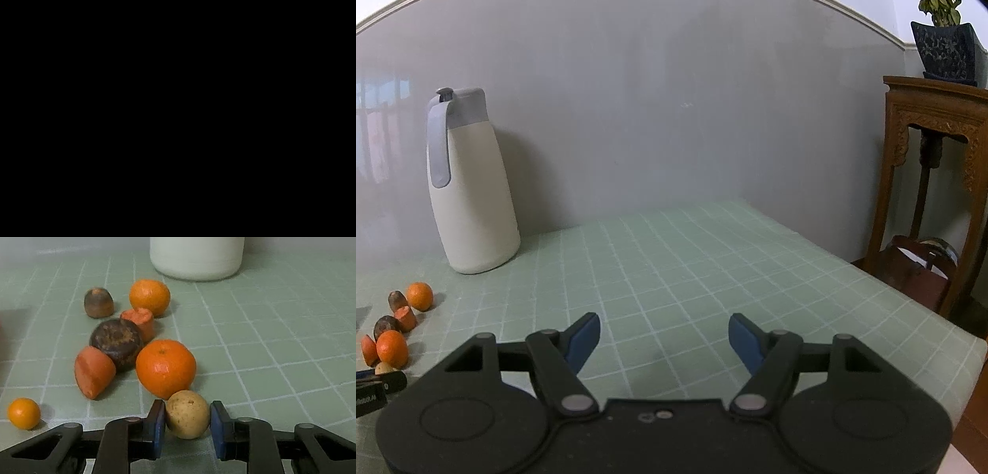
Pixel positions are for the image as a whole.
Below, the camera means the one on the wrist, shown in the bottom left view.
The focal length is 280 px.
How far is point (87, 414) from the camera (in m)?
0.175
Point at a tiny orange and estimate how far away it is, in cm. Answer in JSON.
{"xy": [23, 413], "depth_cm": 15.1}
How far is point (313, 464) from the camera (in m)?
0.070
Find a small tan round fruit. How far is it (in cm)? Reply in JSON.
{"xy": [188, 414], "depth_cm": 13.9}
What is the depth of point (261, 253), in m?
0.463
